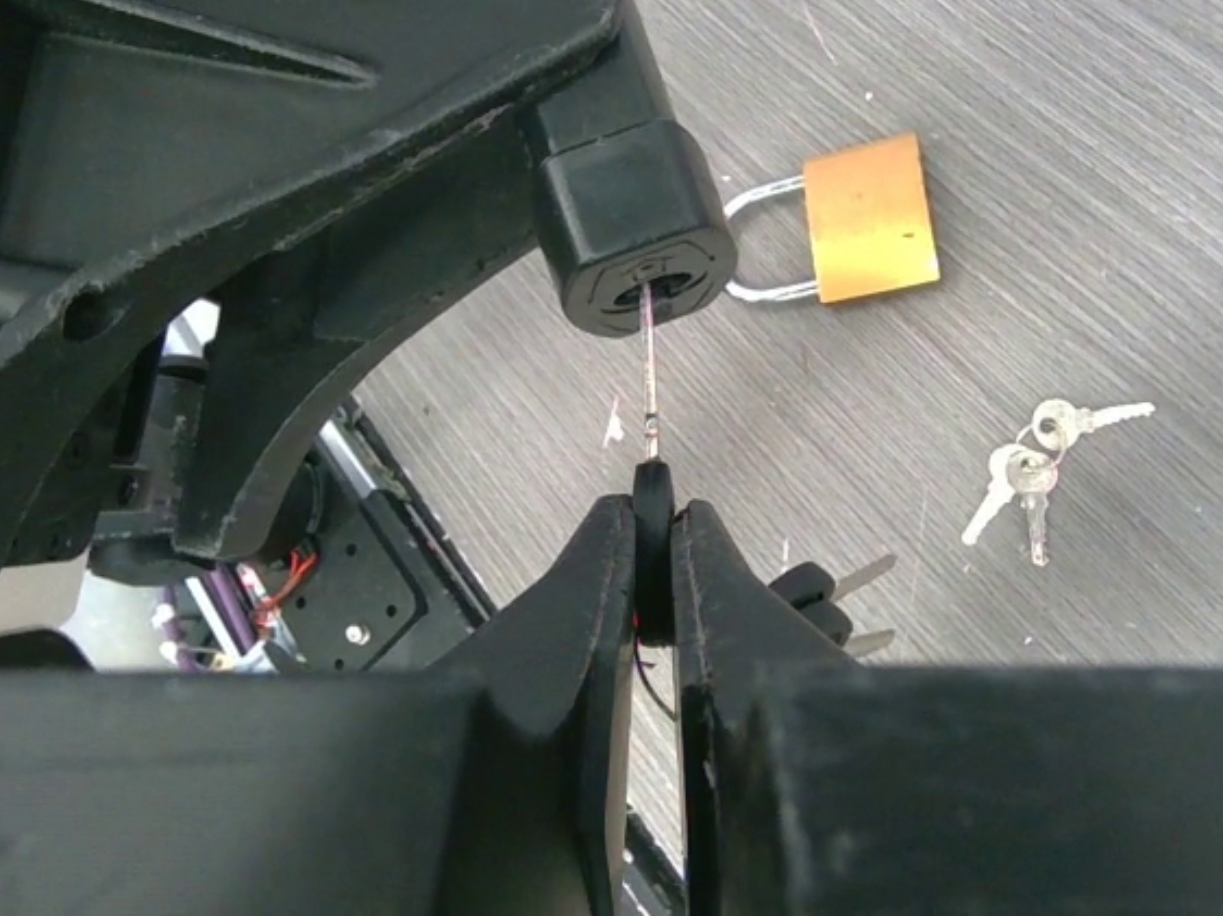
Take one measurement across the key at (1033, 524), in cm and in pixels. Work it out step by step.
Actual span: about 4.3 cm
Endpoints: (1033, 453), (1033, 564)
Span in pixels = 564 - 453 = 111 px
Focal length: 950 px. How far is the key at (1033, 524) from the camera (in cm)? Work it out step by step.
Distance from the camera = focal length * actual span / span in pixels = 950 * 4.3 / 111 = 36.8 cm
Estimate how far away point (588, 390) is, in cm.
44.6
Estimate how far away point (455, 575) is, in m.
0.458
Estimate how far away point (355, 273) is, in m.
0.180
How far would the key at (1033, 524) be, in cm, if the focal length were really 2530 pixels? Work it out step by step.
Distance from the camera = focal length * actual span / span in pixels = 2530 * 4.3 / 111 = 98.0 cm
